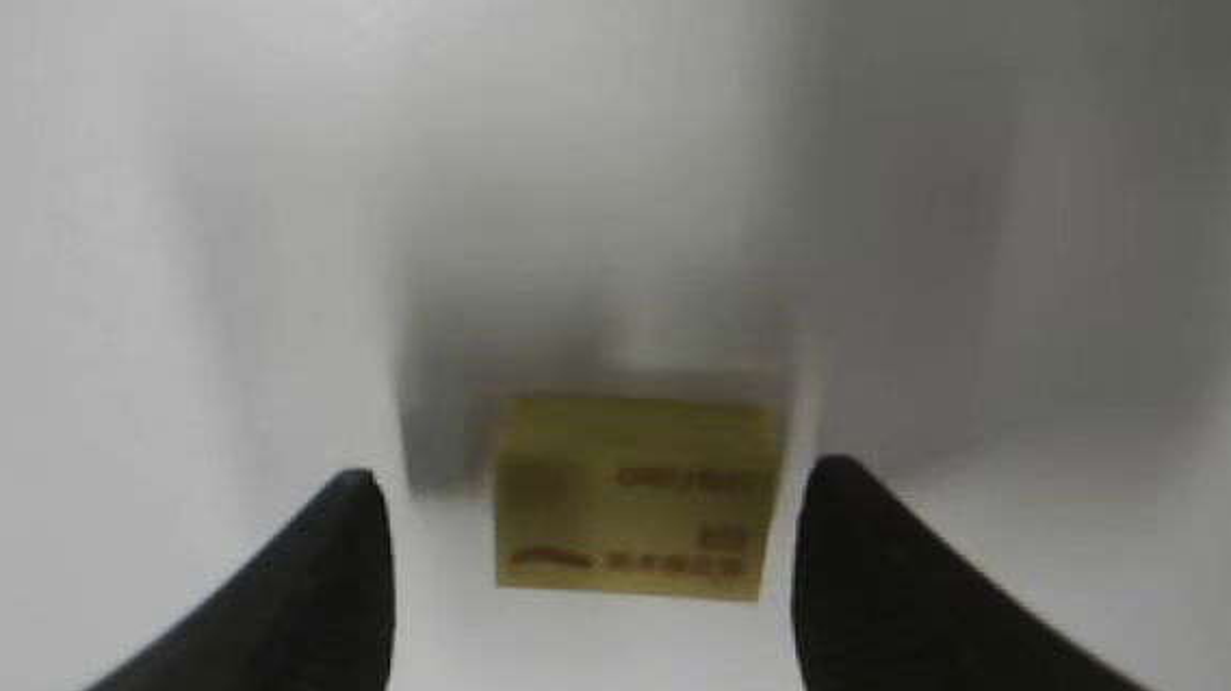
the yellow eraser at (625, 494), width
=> 3.0 cm
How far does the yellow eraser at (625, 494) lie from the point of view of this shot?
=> 11.7 cm
